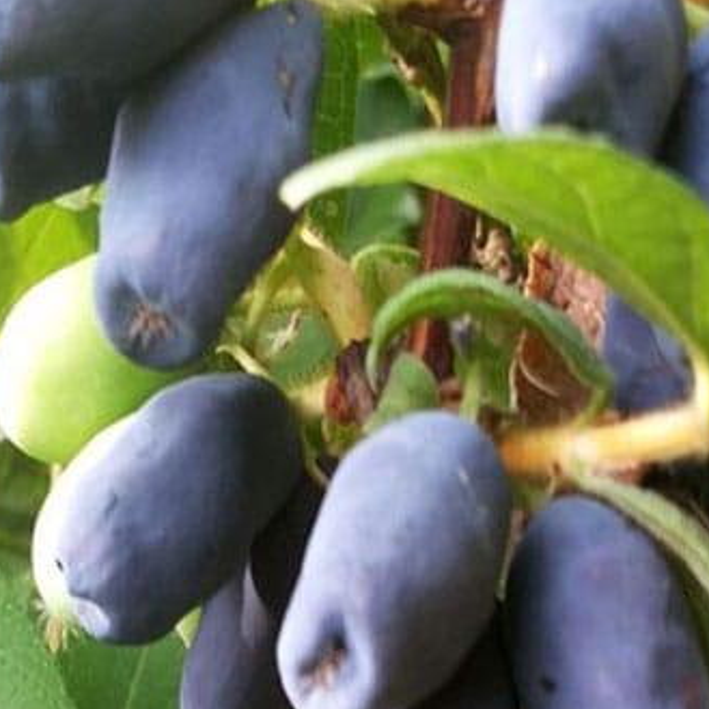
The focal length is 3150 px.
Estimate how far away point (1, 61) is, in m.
0.159
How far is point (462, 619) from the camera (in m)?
0.156
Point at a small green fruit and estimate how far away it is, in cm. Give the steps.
Position in the image: (61, 369)
Endpoints: (61, 462), (67, 266)
Apparent size = √((67 − 61)² + (462 − 266)²) = 196 px
True size ≈ 1.2 cm
Distance from the camera = focal length × true size ÷ apparent size = 3150 × 1.2 ÷ 196 = 19.3 cm
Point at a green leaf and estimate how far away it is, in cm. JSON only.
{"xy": [582, 220], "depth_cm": 15.5}
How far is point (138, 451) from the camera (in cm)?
17.1
